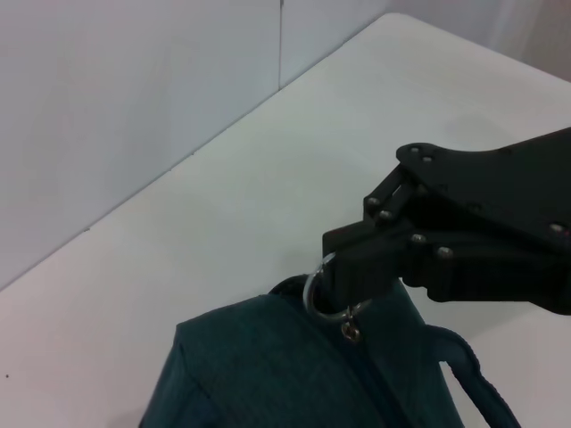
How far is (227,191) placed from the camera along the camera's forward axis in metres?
0.514

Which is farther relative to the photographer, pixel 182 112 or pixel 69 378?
pixel 182 112

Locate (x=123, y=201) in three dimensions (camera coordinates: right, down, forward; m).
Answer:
(-0.145, -0.014, 0.505)

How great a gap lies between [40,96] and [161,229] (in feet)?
0.510

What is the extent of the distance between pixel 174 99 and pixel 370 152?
20.3 centimetres

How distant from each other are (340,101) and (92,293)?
13.11 inches

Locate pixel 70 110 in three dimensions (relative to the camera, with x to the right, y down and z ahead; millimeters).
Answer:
(-152, -77, 399)

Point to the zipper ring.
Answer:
(323, 290)

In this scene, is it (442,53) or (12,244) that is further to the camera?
(442,53)

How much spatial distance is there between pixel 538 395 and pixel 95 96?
0.392 meters

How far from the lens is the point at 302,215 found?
49.8 cm

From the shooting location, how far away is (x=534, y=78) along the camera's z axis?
0.643m

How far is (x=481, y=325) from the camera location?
16.99 inches

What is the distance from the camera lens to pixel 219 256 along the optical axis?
1.531 ft

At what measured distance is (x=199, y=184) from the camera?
518 mm

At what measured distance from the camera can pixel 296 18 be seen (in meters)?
0.560

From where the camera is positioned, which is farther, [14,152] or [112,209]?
[112,209]

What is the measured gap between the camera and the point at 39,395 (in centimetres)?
38.7
